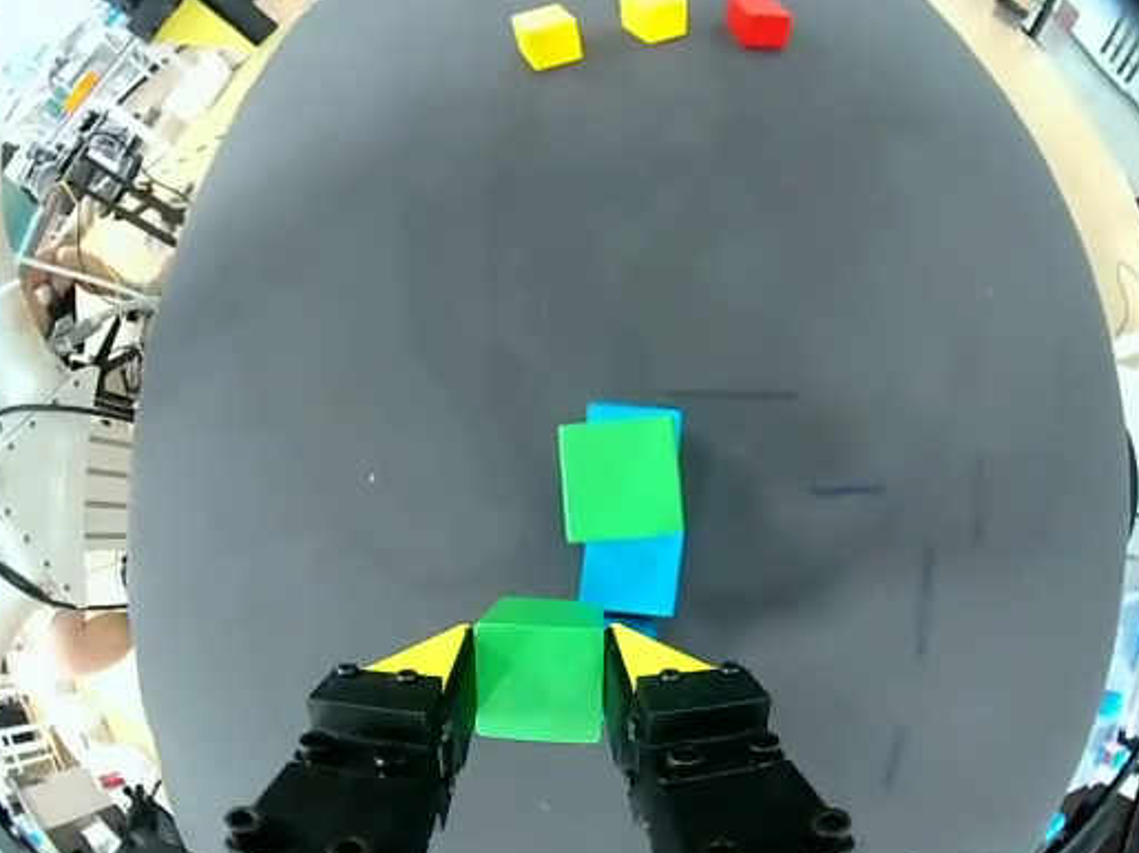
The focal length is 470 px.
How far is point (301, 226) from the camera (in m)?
0.216
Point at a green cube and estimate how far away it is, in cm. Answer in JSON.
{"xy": [618, 465], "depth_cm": 11.5}
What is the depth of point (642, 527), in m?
0.113
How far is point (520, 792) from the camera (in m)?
0.165
